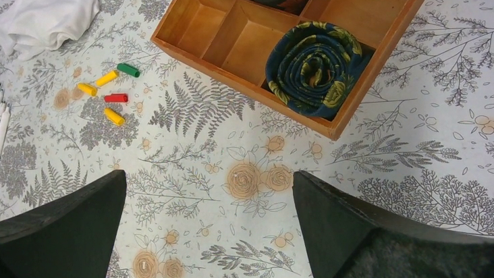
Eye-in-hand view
If the camera stays put, does the red cap at (117, 97) need to go right or left to end up horizontally centred?
right
Looking at the frame, which way is the red cap at (117, 97) from the wooden tray at (218, 33), up or down?
down
Which horizontal direction in the frame leads the wooden tray at (218, 33) to the red cap at (117, 97)?
left
Will the fingertips stop short of the wooden tray at (218, 33) if the gripper is pushed forward 60 centimetres? Write 1 for yes and 0 for no.
0
